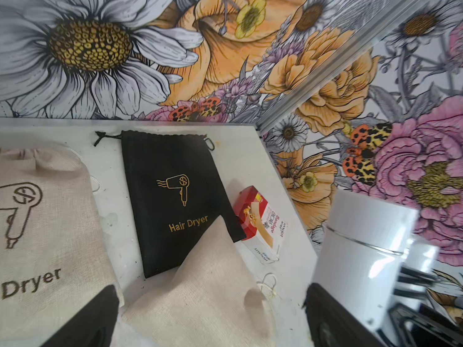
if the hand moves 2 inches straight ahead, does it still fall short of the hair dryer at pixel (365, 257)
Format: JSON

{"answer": true}

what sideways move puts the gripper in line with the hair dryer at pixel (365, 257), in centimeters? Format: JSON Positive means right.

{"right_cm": 13}

